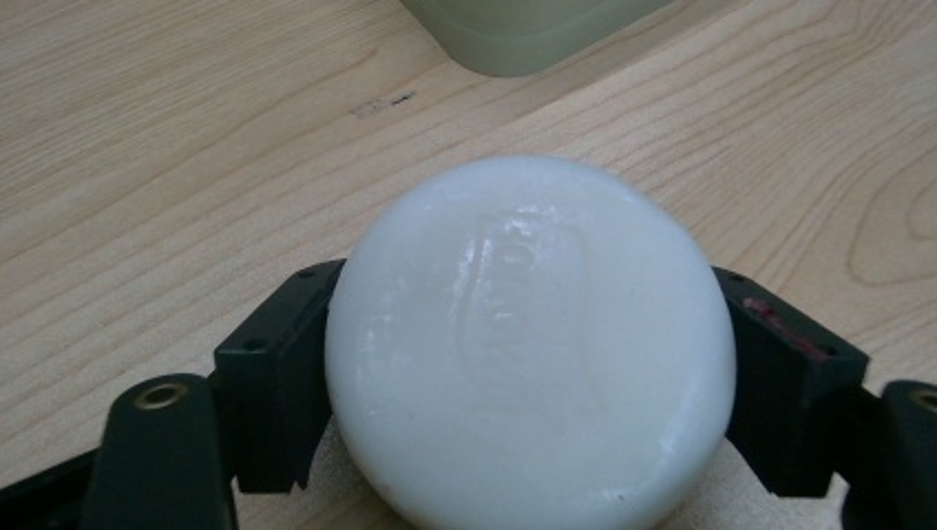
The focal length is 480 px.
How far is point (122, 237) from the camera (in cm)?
11.9
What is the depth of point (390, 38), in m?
0.147
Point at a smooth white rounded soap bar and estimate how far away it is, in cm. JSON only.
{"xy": [531, 350], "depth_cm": 6.7}
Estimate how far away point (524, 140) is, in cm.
13.1
